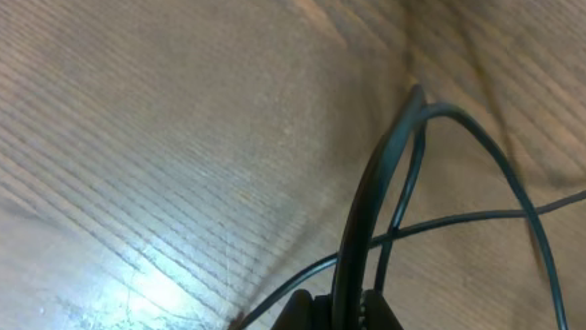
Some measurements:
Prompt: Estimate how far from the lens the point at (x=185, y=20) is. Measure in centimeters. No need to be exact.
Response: 27 centimeters

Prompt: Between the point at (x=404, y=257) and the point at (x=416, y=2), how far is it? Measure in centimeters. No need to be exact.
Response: 17 centimeters

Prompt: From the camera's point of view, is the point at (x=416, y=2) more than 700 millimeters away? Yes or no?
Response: no

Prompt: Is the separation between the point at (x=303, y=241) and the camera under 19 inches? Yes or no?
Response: yes

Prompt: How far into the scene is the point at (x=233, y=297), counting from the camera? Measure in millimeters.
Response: 269 millimeters

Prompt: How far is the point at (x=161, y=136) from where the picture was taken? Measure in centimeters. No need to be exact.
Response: 27 centimeters

